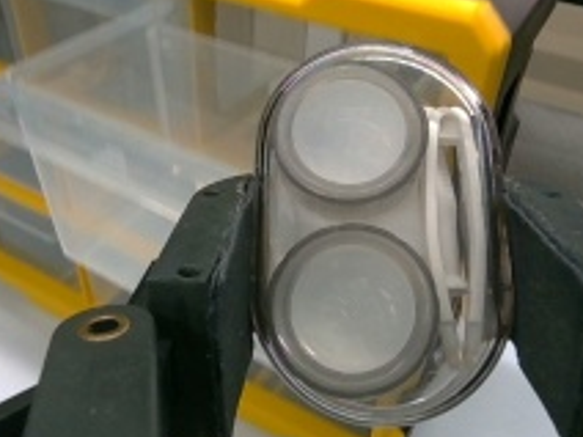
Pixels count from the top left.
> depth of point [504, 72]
0.207 meters
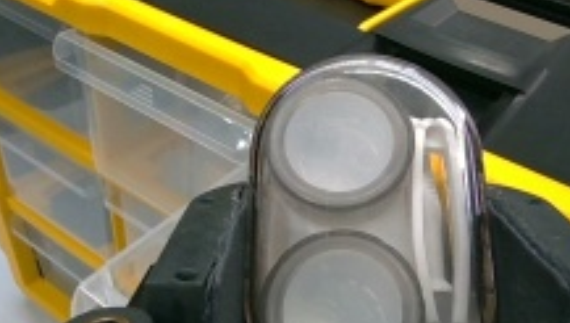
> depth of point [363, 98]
0.098 meters
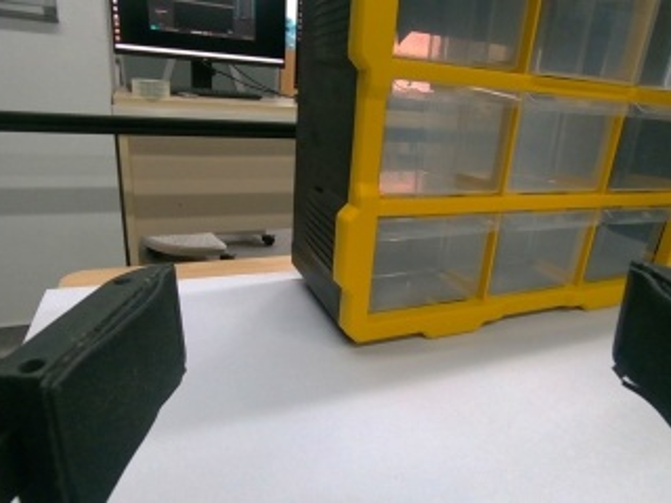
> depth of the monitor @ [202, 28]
1.596 meters
